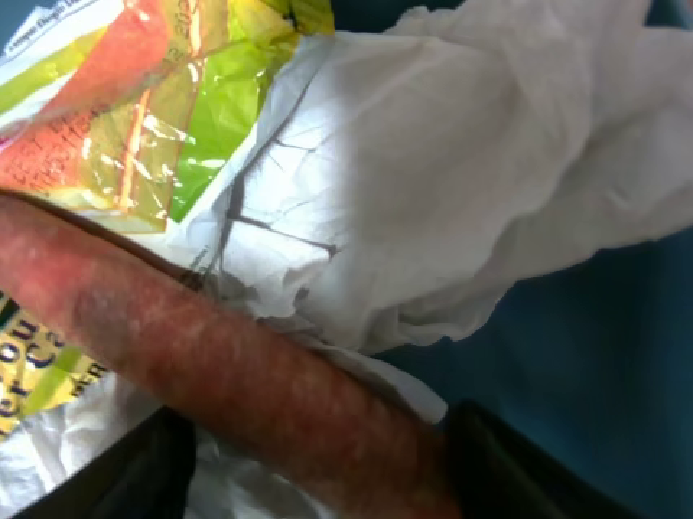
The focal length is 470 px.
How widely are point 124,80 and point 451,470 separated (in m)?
0.094

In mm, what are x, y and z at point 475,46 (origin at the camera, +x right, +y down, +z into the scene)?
(24, -41, 91)

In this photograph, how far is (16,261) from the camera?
0.080 meters

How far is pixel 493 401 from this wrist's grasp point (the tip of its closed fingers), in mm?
57

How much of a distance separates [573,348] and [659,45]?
7.9cm

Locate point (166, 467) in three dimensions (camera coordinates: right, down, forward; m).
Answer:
(-0.032, 0.037, 0.080)

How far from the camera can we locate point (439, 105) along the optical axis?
0.291ft

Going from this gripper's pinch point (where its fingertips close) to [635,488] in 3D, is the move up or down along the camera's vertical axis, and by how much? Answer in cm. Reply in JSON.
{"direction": "down", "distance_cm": 3.1}

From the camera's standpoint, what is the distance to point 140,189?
3.31 inches

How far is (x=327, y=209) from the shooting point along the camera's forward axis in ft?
0.293

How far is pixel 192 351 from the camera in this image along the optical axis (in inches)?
3.06

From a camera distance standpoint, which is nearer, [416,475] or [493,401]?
[416,475]

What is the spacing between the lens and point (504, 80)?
0.089 metres

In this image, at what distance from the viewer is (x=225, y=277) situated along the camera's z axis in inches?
3.54

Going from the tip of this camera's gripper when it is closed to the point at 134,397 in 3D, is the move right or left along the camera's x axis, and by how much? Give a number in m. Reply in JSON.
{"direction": "left", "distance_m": 0.033}

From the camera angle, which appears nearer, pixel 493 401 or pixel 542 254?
pixel 542 254

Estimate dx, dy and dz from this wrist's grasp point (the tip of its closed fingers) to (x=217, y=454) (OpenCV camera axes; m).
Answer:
(-0.018, 0.005, -0.004)

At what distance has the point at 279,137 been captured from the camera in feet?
0.293

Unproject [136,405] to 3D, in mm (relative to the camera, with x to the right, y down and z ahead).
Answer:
(-40, 28, 87)

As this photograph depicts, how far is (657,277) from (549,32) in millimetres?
86

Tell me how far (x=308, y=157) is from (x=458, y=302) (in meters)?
0.041

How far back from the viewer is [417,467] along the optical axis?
0.083 m

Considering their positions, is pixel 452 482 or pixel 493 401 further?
pixel 493 401

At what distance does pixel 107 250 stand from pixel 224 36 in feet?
0.147

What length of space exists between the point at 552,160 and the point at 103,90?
0.083 m
